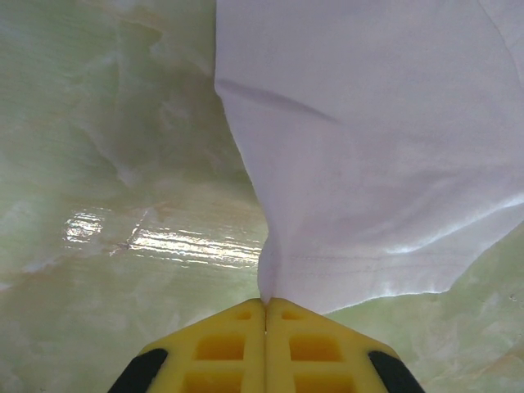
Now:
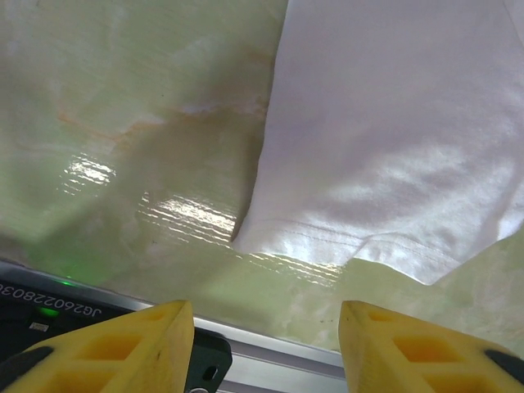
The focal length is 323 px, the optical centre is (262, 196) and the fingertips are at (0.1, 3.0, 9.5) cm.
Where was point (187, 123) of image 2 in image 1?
[36, 279]
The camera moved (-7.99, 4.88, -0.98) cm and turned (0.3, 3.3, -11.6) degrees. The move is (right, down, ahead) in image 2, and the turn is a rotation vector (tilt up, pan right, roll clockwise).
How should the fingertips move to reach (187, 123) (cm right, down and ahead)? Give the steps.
Match in image 1: (36, 279)
Lens distortion: small
Without the rotation = (36, 279) rotated by (-0.3, -3.3, 11.6) degrees = (-6, 233)
Disparity in x = -6 - 187 = -193 px
Pixels from centre = -6 - 262 = -268 px
Depth = (focal length * move right - pixels from centre * move ahead) / disparity = (323 * (-7.99) - (-268) * (-0.98)) / (-193) = (-2580.77 - 262.64) / (-193) = -2843.41 / (-193) = 14.7 cm
Right of the camera = (x - centre x) * depth / focal length = (187 - 262) * 14.7 / 323 = -3.4 cm
Down from the camera = (y - centre y) * depth / focal length = (123 - 196) * 14.7 / 323 = -3.3 cm
Offset = (right, down, depth) - fingertips = (-3.4, -3.3, 14.7) - (0.1, 3.0, 9.5) = (-3.5, -6.3, 5.2) cm
Between the fingers? no
